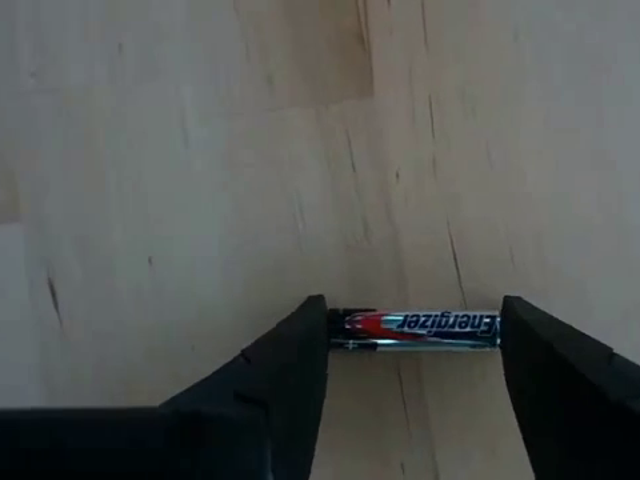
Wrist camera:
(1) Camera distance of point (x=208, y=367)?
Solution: 10.4 centimeters.
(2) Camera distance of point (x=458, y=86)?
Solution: 10.8 centimeters.
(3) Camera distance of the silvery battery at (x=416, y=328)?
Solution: 10.0 centimeters.
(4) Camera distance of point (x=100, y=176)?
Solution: 10.7 centimeters.
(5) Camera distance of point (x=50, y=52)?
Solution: 11.0 centimeters.
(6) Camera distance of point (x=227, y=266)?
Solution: 10.6 centimeters.
